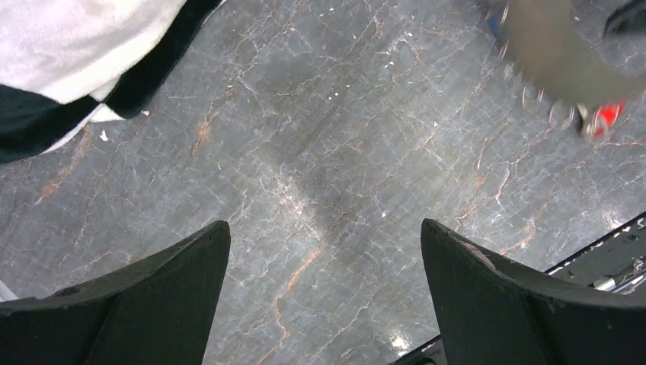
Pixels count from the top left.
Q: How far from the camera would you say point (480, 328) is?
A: Approximately 92 millimetres.
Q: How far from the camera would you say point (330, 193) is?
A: Approximately 339 millimetres.
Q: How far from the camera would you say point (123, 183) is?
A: Approximately 327 millimetres.
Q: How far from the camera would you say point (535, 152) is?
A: Approximately 342 millimetres.
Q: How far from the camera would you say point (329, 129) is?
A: Approximately 327 millimetres.
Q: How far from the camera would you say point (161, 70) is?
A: Approximately 299 millimetres.
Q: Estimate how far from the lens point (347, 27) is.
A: Approximately 309 millimetres.
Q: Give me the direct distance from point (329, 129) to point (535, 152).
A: Approximately 217 millimetres.
